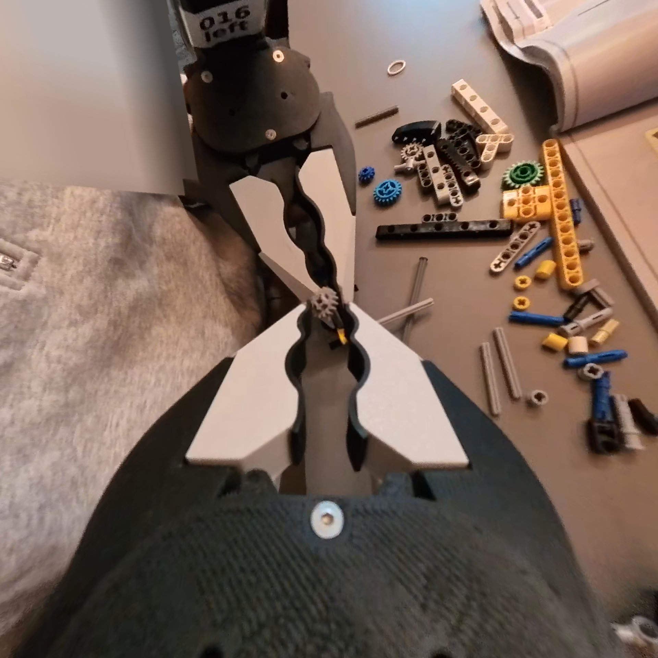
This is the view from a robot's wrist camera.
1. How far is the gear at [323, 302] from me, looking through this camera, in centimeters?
15.6
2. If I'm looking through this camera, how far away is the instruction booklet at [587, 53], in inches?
6.3
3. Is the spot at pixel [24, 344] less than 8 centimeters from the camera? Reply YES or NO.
NO
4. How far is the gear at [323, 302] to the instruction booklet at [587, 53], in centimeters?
21.2
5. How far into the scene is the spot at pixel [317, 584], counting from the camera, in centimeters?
4.3
